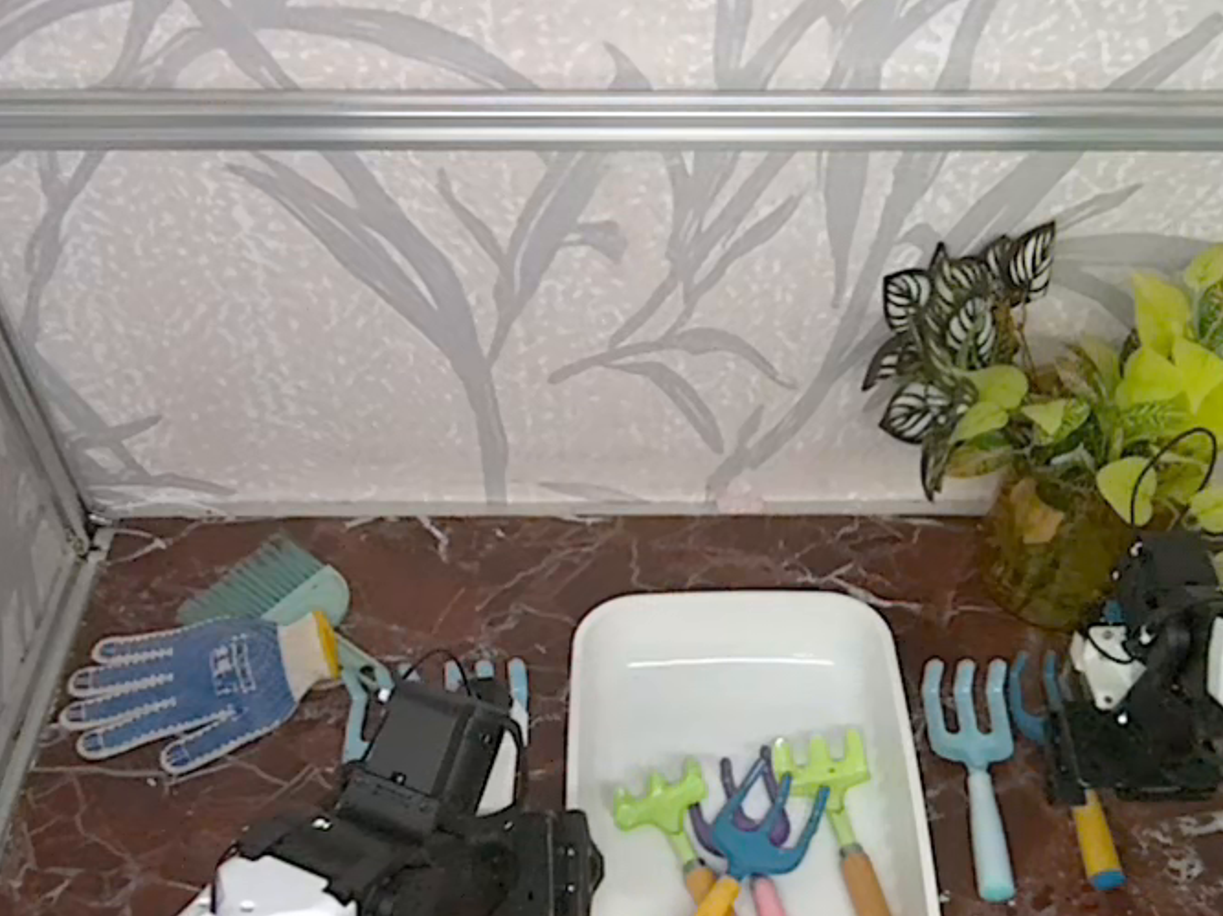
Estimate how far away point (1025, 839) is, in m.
1.011
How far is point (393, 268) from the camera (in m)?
1.079
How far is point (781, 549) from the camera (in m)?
1.206
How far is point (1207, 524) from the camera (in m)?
0.950
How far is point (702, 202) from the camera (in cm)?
103.8
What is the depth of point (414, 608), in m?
1.168
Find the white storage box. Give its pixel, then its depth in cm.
(673, 674), 111.1 cm
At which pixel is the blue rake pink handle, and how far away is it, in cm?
(753, 836), 99.7 cm
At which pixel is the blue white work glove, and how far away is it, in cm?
(193, 694), 110.0 cm
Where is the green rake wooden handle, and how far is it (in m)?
(834, 768), 1.043 m
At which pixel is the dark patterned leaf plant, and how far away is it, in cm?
(946, 318), 105.5 cm
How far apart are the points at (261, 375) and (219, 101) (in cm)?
25.4
